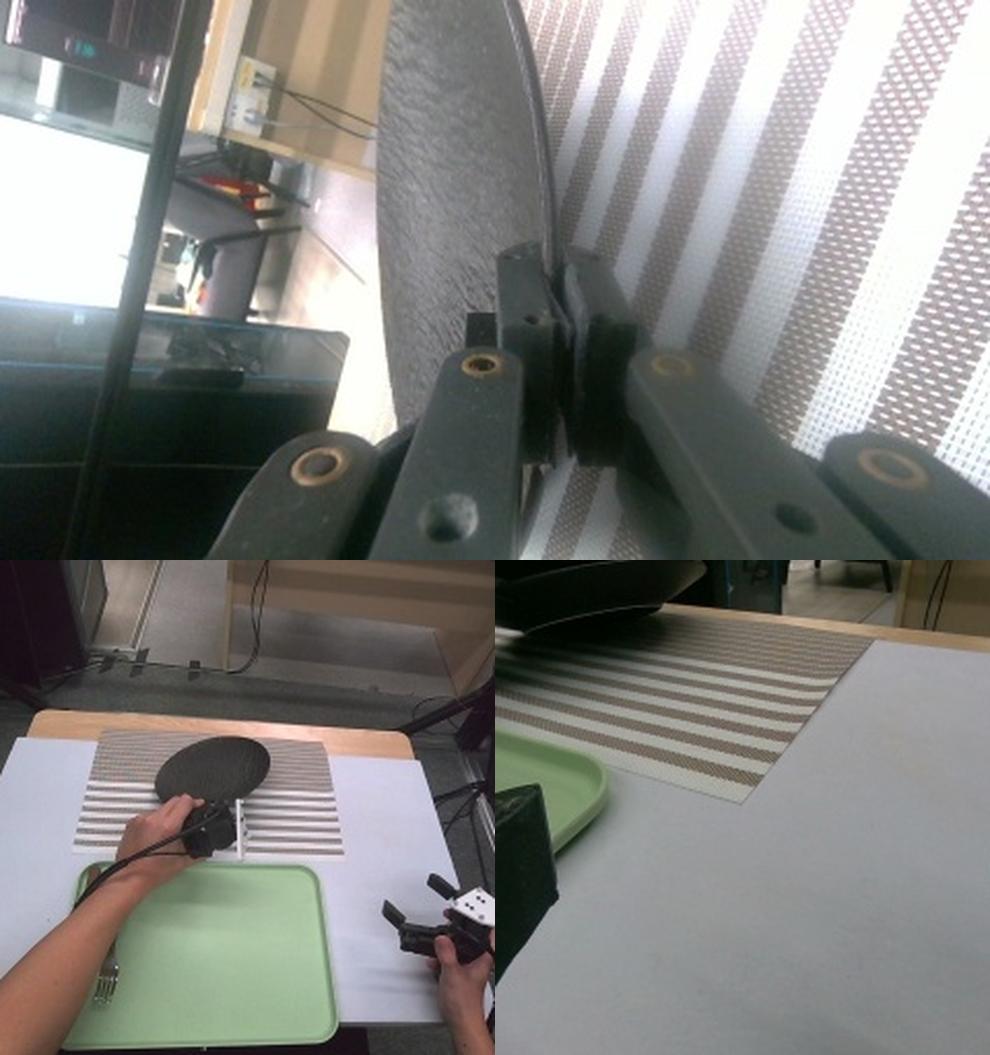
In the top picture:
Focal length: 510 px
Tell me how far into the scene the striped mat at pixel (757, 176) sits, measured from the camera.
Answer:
approximately 0.130 m
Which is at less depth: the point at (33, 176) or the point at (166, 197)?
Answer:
the point at (166, 197)
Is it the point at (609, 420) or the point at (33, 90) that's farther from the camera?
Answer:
the point at (33, 90)
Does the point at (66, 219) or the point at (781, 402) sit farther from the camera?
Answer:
the point at (66, 219)
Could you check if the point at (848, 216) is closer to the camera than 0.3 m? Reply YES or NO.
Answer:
YES
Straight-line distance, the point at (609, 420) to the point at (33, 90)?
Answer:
approximately 4.813 m
